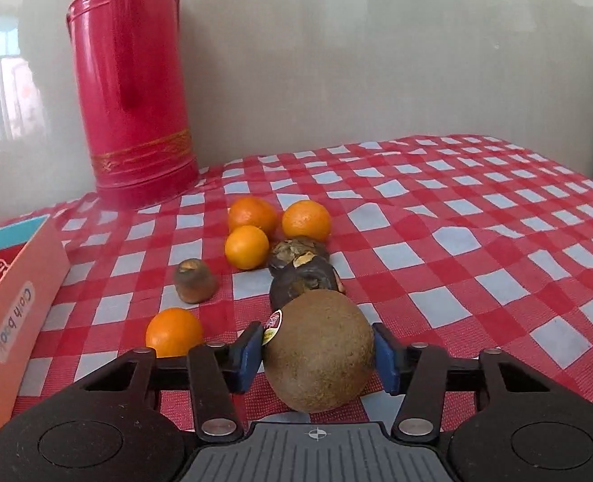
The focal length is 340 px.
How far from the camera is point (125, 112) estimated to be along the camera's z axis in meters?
0.33

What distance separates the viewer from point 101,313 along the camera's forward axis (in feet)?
0.71

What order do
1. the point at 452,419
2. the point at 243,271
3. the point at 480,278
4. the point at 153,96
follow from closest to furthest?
the point at 452,419 → the point at 480,278 → the point at 243,271 → the point at 153,96

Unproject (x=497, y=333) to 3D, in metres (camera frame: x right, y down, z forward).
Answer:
(0.118, 0.055, 0.166)

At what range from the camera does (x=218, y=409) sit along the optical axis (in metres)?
0.07

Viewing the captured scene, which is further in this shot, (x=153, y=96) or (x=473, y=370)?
(x=153, y=96)

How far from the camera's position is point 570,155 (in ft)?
2.26

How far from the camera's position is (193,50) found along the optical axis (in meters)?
0.44

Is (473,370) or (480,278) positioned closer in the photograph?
(473,370)

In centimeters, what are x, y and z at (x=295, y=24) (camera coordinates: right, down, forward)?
(-0.6, -34.2, 45.0)

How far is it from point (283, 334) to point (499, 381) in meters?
0.08

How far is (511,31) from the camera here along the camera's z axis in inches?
19.86

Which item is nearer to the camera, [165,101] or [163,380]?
[163,380]

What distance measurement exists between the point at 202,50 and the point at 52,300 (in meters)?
0.41

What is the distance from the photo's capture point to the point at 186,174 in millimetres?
413

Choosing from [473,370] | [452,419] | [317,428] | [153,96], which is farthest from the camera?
[153,96]

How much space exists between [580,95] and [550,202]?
2.201ft

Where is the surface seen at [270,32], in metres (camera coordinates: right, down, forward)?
(-0.045, -0.326, 0.450)

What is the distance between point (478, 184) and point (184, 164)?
0.37m

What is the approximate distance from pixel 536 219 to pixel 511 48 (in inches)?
20.25

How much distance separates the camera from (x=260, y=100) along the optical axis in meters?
0.50

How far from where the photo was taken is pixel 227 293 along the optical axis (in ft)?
0.75

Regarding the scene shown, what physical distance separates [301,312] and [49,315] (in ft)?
0.73
